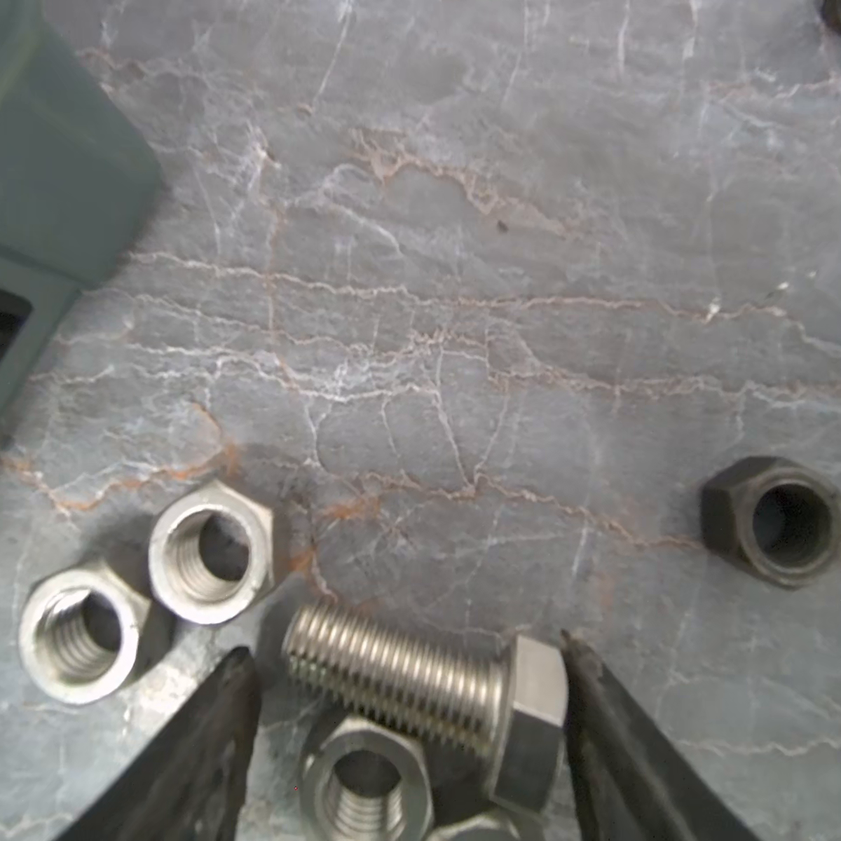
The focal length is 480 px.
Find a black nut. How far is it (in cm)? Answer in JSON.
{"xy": [774, 518], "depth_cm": 9.7}
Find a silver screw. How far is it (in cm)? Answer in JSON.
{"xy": [479, 705], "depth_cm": 8.3}
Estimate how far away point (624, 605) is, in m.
0.099
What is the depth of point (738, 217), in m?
0.104
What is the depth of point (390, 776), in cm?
9.5
